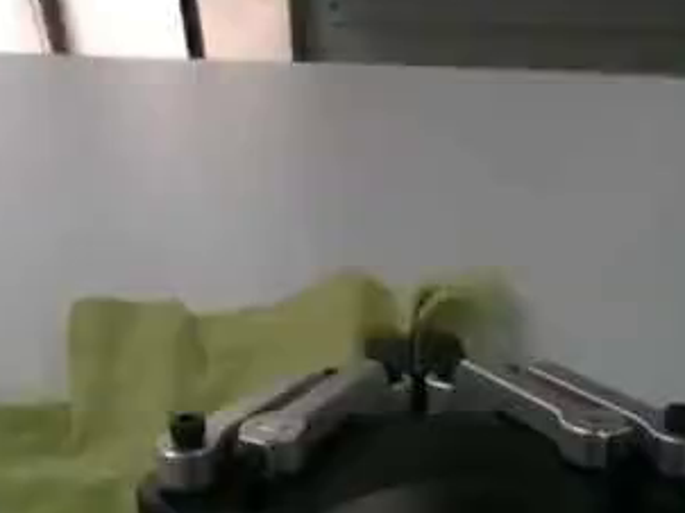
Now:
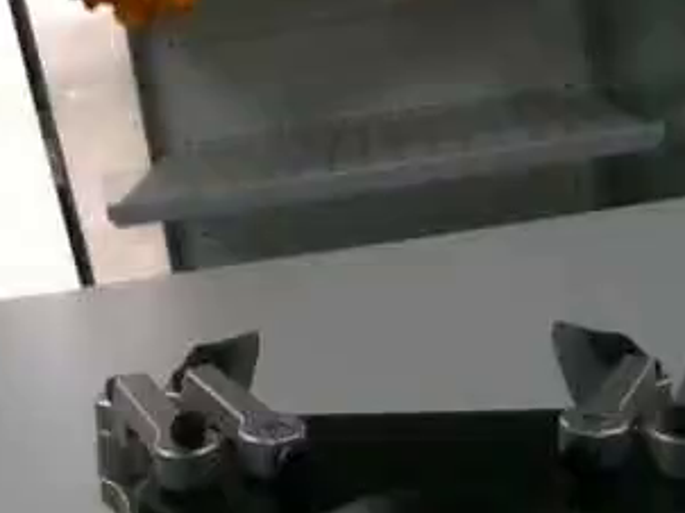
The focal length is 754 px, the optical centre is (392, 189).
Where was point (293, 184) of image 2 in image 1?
out of view
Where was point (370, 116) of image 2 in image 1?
out of view
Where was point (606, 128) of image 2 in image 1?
out of view
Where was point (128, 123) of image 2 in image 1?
out of view
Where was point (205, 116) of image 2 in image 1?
out of view
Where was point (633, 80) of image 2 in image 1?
out of view
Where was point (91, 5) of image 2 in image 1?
out of view
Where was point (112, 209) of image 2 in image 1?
out of view
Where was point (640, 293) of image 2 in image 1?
out of view
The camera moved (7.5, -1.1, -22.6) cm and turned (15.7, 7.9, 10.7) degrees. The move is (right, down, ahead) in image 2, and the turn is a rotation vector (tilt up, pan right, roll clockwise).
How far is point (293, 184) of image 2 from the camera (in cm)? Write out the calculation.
Match in image 1: out of view, so can't triangulate
Depth by eye ≈ 119.3 cm
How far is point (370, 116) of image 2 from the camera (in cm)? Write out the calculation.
Match in image 1: out of view, so can't triangulate
Depth by eye ≈ 154.5 cm
